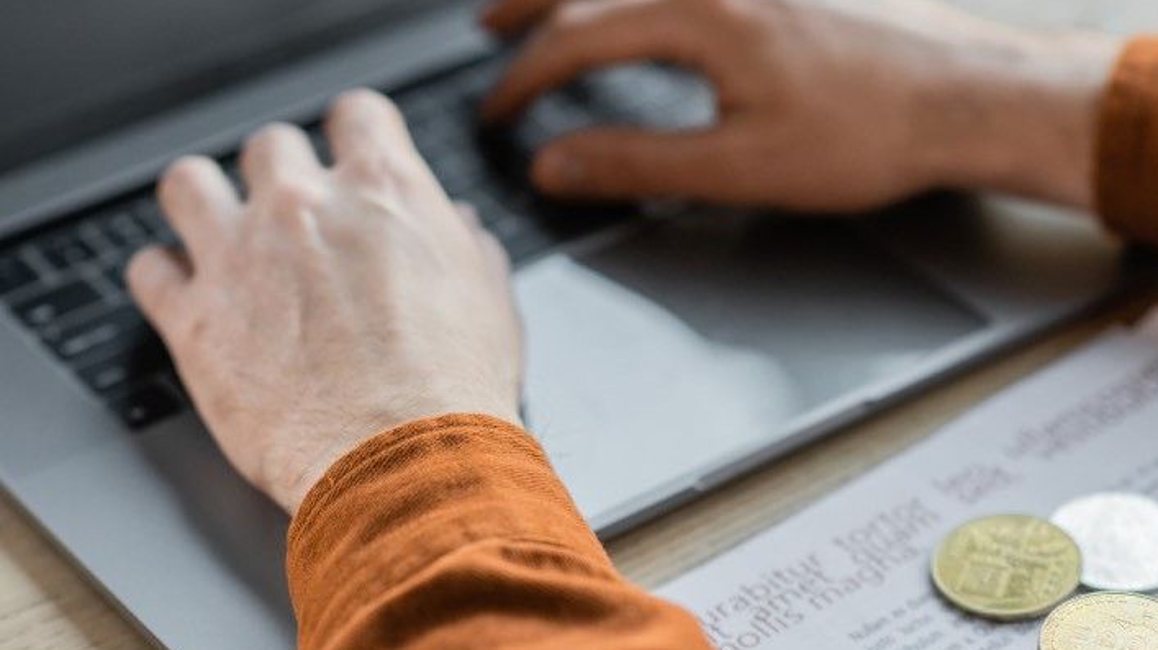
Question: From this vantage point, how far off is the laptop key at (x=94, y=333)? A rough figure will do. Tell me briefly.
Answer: The laptop key at (x=94, y=333) sits 64 cm from the camera.

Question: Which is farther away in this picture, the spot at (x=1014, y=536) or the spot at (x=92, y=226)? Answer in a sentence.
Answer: Checking the spot at (x=1014, y=536) against the spot at (x=92, y=226), the farther from the camera turns out to be the spot at (x=92, y=226).

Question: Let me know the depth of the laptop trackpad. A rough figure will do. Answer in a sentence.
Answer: Judging by eye, the laptop trackpad is 63 cm from the camera.

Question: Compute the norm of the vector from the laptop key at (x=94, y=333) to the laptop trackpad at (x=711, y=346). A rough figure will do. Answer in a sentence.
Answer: The straight-line distance between the laptop key at (x=94, y=333) and the laptop trackpad at (x=711, y=346) is 15 cm.

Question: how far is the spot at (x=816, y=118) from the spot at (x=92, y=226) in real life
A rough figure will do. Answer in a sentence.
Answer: The spot at (x=92, y=226) and the spot at (x=816, y=118) are 19 cm apart.

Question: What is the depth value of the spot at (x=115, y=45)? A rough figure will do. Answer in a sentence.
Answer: The distance between the lens and the spot at (x=115, y=45) is 70 cm.

